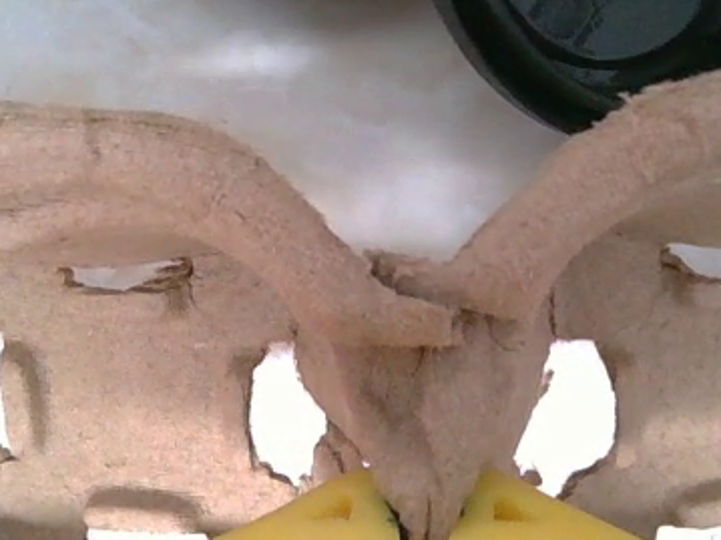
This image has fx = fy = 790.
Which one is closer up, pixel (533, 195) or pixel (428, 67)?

pixel (533, 195)

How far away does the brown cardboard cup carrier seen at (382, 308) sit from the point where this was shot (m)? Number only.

0.075

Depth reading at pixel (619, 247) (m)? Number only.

0.102

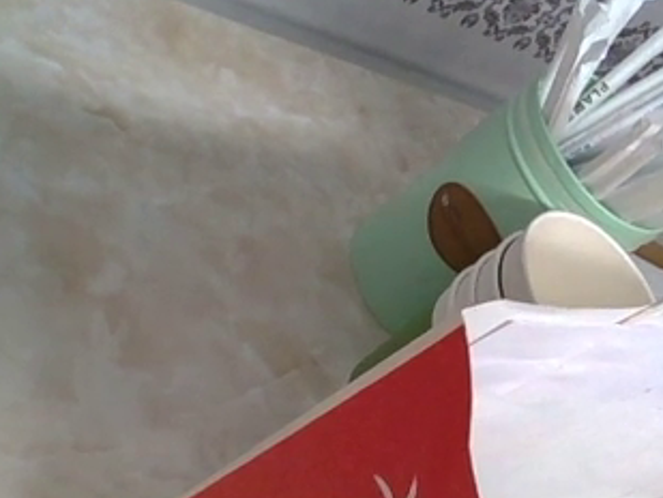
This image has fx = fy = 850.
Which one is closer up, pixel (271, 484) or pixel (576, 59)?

pixel (271, 484)

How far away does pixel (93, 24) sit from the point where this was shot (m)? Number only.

0.505

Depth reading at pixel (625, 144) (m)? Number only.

0.389

